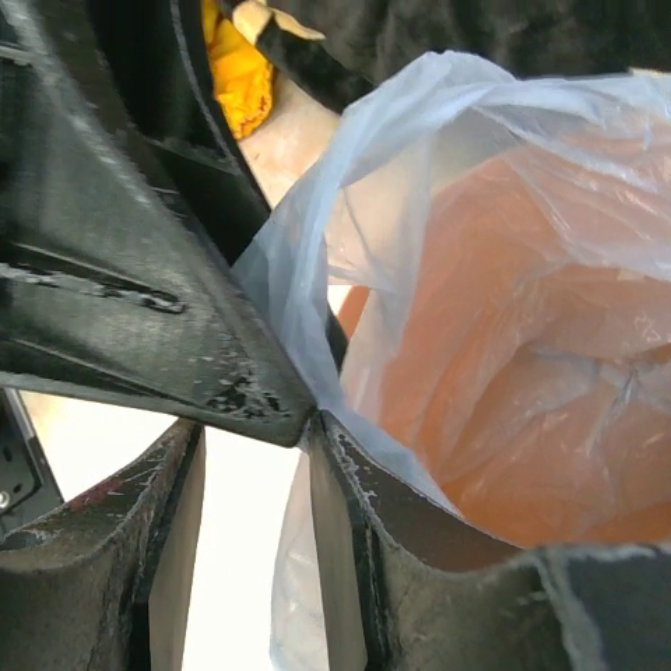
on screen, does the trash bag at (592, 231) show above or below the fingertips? The trash bag at (592, 231) appears above the fingertips in the photo.
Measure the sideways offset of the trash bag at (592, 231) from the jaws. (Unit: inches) My estimate is 4.5 inches to the right.
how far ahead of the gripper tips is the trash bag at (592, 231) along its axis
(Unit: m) 0.083 meters or so.
